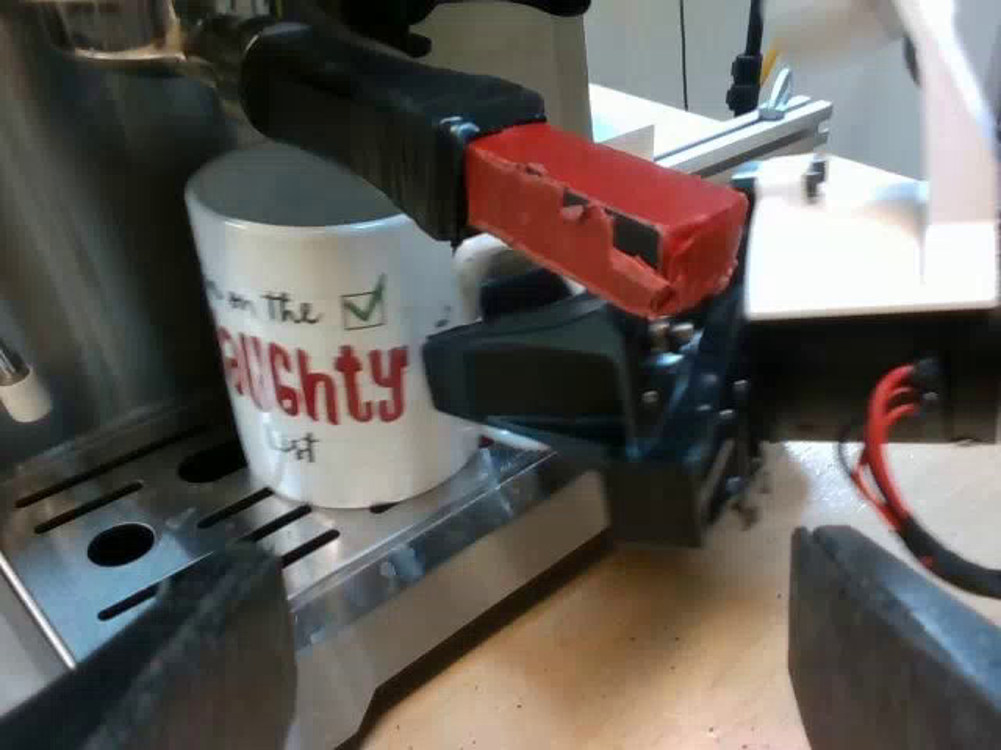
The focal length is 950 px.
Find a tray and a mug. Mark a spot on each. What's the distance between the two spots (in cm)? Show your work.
Tray: pixel (143, 539), depth: about 29.3 cm
Mug: pixel (321, 374), depth: about 26.8 cm
Gap in the image plane: about 7.8 cm
Depth gap = 29.3 - 26.8 = 2.5 cm
Straight-line distance = sqrt(gap in the image plane^2 + depth gap^2) = sqrt(7.8^2 + 2.5^2) = 8.2 cm
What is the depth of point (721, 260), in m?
0.15
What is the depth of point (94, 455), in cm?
31.8
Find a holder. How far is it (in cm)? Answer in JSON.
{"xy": [609, 211], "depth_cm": 14.2}
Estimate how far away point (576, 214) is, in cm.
14.7
